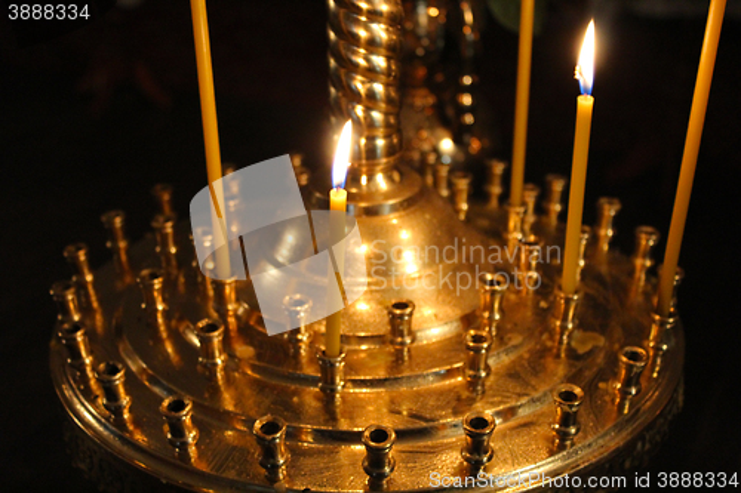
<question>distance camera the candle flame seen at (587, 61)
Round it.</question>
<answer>I'd estimate 50 cm.</answer>
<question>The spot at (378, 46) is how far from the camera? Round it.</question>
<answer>About 55 cm from the camera.</answer>
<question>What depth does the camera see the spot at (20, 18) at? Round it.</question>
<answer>Somewhere near 54 cm.</answer>
